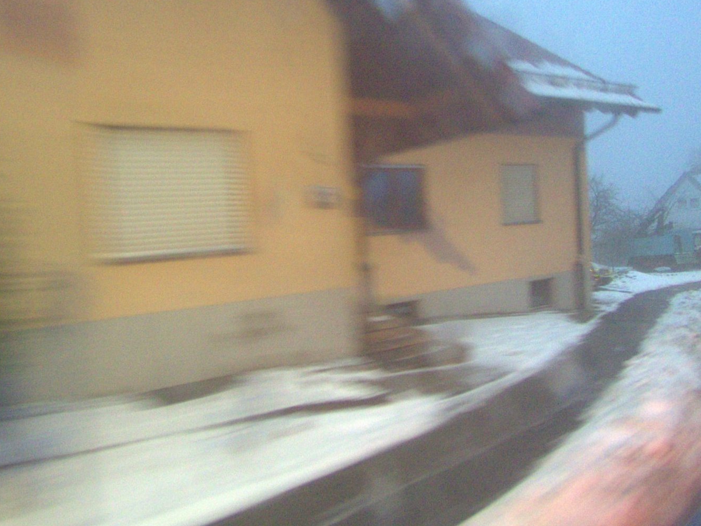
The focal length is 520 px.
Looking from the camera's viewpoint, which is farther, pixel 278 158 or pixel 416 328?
pixel 416 328

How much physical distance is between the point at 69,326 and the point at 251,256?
1.88 meters

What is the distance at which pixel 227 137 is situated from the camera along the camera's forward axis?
210 inches

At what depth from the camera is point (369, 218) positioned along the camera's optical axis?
9.43 meters

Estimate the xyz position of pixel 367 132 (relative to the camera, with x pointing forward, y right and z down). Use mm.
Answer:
(8318, 254, -1997)

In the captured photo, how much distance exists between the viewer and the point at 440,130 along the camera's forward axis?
24.1 feet

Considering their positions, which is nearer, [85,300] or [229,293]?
[85,300]

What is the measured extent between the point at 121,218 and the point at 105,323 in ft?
3.11

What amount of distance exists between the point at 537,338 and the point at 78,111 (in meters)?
6.86

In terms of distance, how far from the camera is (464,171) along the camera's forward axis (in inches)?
419

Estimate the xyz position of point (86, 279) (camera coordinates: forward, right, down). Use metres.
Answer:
(4.56, -2.40, 0.14)

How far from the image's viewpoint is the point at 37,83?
2340 millimetres

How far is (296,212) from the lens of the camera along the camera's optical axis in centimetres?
575

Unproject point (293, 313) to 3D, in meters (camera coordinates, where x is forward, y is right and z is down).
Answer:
(5.77, -0.64, 0.54)

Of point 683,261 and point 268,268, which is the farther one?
point 683,261

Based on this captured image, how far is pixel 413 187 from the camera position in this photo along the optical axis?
394 inches

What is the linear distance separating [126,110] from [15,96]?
0.92 meters

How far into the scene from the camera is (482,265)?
10973mm

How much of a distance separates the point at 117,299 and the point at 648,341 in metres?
7.45

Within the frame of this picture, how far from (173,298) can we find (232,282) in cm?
64

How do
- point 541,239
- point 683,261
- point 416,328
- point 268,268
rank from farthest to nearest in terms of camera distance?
point 683,261, point 541,239, point 416,328, point 268,268

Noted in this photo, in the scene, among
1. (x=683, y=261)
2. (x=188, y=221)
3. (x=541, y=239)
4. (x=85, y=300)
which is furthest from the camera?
(x=683, y=261)

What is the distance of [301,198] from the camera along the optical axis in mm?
5769
